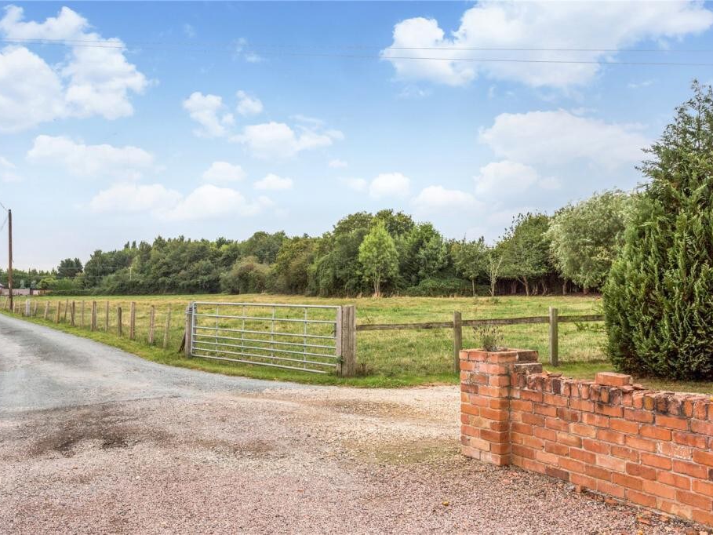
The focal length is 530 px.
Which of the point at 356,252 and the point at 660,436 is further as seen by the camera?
the point at 356,252

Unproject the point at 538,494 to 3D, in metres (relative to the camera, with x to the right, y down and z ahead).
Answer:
(1.32, 1.65, 3.89)

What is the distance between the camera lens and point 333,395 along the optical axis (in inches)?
321

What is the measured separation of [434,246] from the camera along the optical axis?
62.7 m

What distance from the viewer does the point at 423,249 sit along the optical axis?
207 feet

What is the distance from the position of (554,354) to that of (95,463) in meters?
9.00

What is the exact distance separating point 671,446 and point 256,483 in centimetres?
298

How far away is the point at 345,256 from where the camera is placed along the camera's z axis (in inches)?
2437

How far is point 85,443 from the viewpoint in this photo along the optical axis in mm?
5475

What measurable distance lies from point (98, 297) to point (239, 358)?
7424cm

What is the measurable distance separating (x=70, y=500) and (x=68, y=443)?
1.72m

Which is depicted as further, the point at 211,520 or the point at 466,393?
the point at 466,393

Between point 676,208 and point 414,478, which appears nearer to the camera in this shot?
point 414,478

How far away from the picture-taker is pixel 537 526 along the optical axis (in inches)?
134

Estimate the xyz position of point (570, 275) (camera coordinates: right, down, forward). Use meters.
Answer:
(15.31, 0.60, 38.55)

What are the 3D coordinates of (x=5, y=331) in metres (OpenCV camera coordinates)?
(-13.84, 2.53, 20.61)

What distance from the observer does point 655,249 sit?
27.2 feet

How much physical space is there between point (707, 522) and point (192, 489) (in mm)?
3523

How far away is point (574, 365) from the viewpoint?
1105cm

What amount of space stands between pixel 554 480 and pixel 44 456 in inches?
183

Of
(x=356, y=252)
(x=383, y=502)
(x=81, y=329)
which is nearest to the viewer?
(x=383, y=502)

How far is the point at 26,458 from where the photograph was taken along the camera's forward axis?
16.5 ft

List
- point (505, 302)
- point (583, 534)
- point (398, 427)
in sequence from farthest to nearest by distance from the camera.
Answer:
1. point (505, 302)
2. point (398, 427)
3. point (583, 534)
